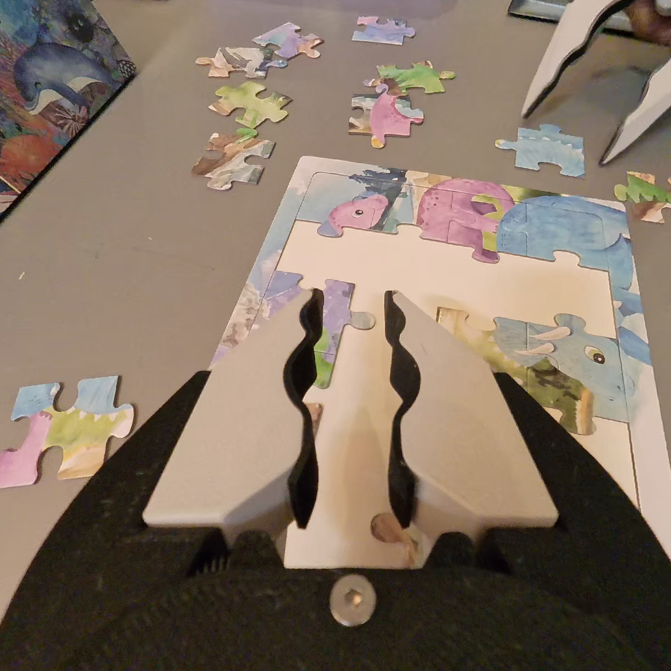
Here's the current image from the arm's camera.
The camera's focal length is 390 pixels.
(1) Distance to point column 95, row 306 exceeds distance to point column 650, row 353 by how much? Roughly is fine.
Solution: 3 cm
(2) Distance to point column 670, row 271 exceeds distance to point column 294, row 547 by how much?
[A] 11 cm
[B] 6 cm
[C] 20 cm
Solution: [B]
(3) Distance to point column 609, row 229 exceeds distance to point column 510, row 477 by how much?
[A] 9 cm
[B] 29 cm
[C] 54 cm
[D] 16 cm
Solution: [D]
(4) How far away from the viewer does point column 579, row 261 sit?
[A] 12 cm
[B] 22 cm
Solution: [B]
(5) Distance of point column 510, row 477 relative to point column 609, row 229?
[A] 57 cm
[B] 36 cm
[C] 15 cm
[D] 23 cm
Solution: [D]
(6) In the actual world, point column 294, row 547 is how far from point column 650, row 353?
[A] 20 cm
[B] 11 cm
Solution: [A]
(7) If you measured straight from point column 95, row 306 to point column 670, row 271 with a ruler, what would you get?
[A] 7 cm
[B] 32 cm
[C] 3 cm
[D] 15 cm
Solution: [B]
